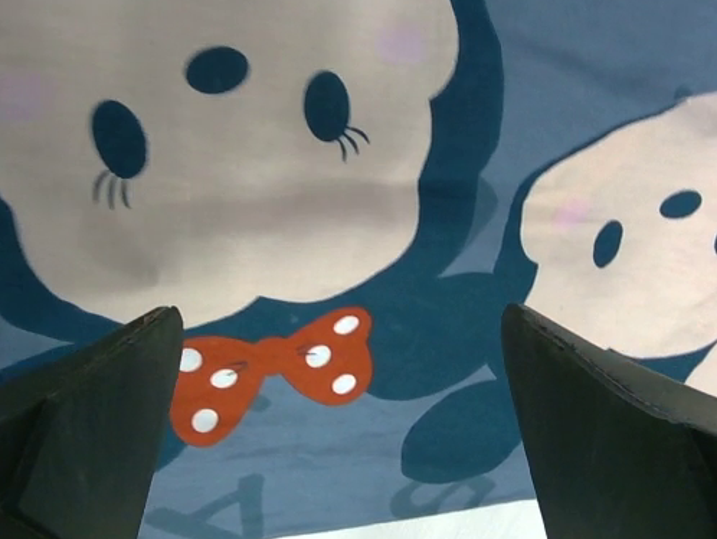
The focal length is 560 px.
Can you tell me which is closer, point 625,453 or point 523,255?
point 625,453

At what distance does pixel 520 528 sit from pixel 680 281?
0.19 m

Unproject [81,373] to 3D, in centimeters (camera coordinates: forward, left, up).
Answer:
(9.6, 4.8, -1.8)

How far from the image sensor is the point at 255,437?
0.22 m

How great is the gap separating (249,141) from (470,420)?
174 mm

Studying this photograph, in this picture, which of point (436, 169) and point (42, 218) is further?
point (436, 169)

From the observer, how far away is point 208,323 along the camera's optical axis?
0.602ft

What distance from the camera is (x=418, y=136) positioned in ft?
0.55

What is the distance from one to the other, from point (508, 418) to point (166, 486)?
15.8cm

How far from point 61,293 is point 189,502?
11.8cm

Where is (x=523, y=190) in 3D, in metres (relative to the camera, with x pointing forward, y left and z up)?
(0.193, -0.056, 0.027)

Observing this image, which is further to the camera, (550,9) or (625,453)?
(550,9)

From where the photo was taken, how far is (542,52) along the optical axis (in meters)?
0.16

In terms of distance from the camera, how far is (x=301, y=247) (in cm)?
17.7

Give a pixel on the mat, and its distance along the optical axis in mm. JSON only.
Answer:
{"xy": [343, 247], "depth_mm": 183}

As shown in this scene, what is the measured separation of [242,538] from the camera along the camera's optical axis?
0.863 feet

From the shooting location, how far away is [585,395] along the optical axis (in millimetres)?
100

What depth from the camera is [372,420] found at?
24.2 cm
